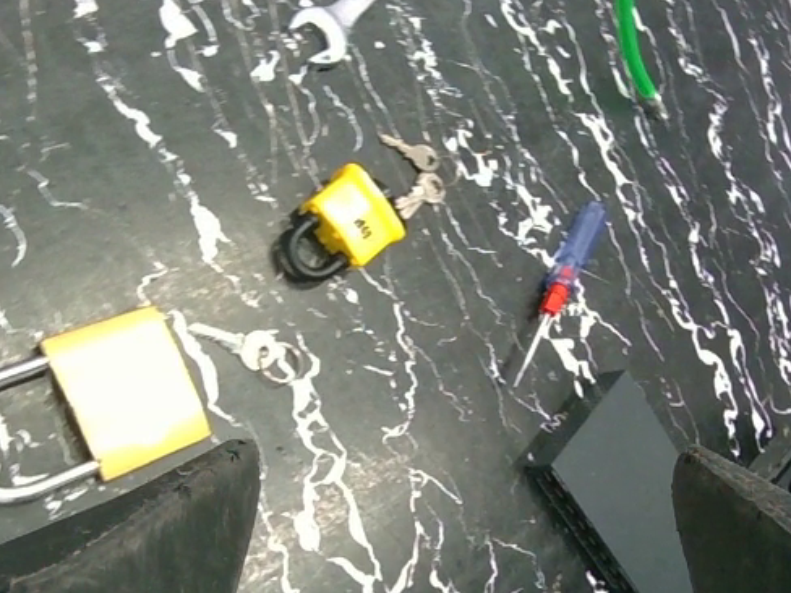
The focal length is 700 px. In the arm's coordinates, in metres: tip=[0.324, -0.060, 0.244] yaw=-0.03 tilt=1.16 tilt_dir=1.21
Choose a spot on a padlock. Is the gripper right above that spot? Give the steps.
Padlock: at (115, 365)
Going straight down, the gripper lands at: (173, 475)
Gap right in the image ~ -0.031 m
Gap up in the image ~ 0.047 m
Image right, in the arm's axes = (cos(yaw), sin(yaw)) = (cos(-0.03), sin(-0.03)) = (1.000, -0.030)
Image up, in the arm's axes = (-sin(yaw), cos(yaw)) = (0.030, 1.000)
Move = gap right * image right + gap up * image up = -0.031 * (1.000, -0.030) + 0.047 * (0.030, 1.000) = (-0.030, 0.048) m
Goal = tip + move = (0.324, -0.060) + (-0.030, 0.048) = (0.294, -0.012) m
Distance to move = sqrt((-0.030)**2 + 0.048**2) = 0.057 m
Lined up (within 0.02 m)? 0.057 >= 0.02, so no
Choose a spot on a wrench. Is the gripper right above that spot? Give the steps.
Wrench: at (331, 18)
Going straight down, the gripper lands at: (173, 475)
Gap right in the image ~ 0.065 m
Gap up in the image ~ 0.265 m
Image right, in the arm's axes = (cos(yaw), sin(yaw)) = (cos(-0.03), sin(-0.03)) = (1.000, -0.030)
Image up, in the arm's axes = (-sin(yaw), cos(yaw)) = (0.030, 1.000)
Move = gap right * image right + gap up * image up = 0.065 * (1.000, -0.030) + 0.265 * (0.030, 1.000) = (0.073, 0.263) m
Goal = tip + move = (0.324, -0.060) + (0.073, 0.263) = (0.397, 0.203) m
Distance to move = sqrt(0.073**2 + 0.263**2) = 0.273 m
Lined up (within 0.02 m)? 0.273 >= 0.02, so no
